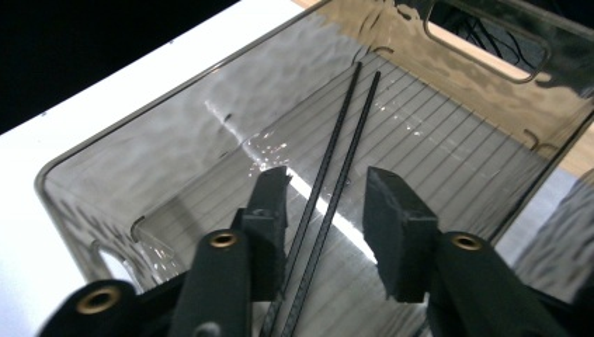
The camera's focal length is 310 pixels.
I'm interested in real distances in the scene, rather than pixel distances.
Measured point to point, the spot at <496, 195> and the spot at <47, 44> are 15.2 inches apart.
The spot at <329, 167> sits 8.5 inches from the camera.
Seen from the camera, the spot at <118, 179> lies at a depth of 6.6 inches.
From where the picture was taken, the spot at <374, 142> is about 8.8 inches away.
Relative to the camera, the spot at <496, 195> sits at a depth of 7.8 inches.
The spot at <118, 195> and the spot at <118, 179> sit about 0.5 inches from each other.
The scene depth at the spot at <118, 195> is 6.9 inches.
